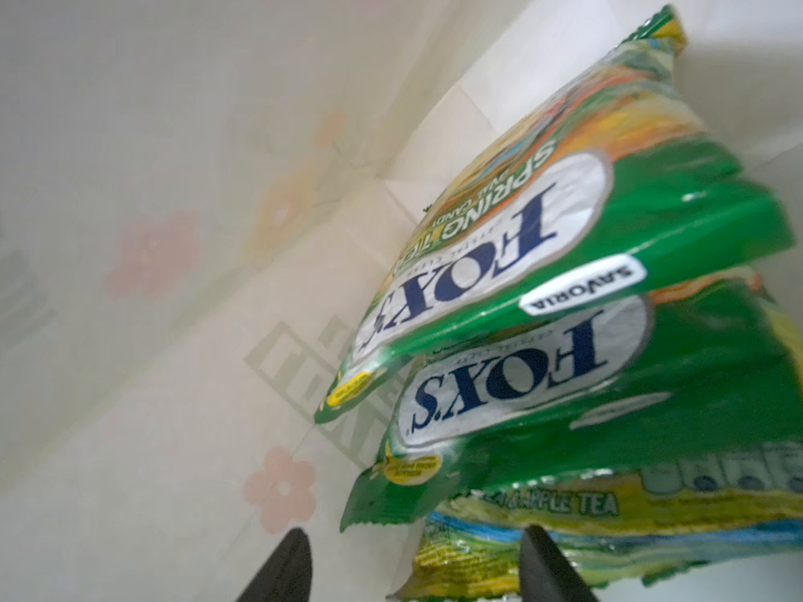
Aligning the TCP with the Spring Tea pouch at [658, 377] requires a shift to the right.
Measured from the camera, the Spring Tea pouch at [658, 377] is 4 inches away.
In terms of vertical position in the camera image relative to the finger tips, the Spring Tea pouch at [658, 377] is further up.
